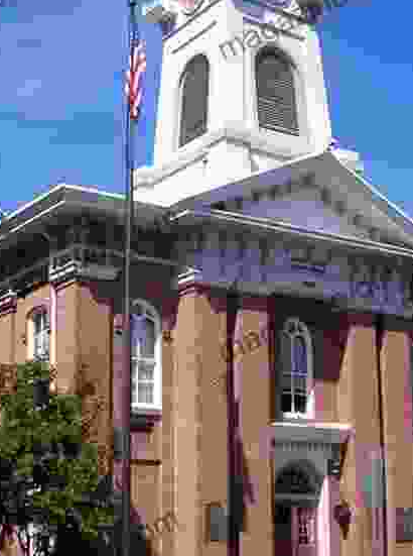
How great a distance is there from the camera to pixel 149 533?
97.1ft

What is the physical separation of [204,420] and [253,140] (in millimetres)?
9906

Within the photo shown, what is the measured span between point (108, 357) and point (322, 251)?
7.92m

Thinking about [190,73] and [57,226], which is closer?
[57,226]

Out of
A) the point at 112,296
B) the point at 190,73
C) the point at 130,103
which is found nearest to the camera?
the point at 130,103

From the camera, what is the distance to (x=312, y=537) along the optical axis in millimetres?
32735

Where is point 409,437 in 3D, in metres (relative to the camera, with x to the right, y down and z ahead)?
(6.18, 4.84, 34.13)

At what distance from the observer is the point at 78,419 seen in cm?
2599

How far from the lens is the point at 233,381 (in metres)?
30.7

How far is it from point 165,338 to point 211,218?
11.8 feet

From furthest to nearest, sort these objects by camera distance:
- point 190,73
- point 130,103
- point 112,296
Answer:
point 190,73 > point 112,296 > point 130,103

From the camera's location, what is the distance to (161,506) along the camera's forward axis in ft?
98.3

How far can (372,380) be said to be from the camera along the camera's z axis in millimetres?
33880

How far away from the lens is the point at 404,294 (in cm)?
3550

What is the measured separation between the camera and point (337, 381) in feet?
111

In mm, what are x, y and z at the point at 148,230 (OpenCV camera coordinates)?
(-1601, -1308, 30947)

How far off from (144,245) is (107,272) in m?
1.68

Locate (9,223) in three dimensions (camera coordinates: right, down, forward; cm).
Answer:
(-558, -154, 3170)

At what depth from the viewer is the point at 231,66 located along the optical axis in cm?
3615

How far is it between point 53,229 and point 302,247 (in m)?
7.46

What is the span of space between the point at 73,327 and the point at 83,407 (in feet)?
7.84

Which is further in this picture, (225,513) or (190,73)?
(190,73)

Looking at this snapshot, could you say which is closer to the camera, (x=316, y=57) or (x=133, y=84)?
(x=133, y=84)
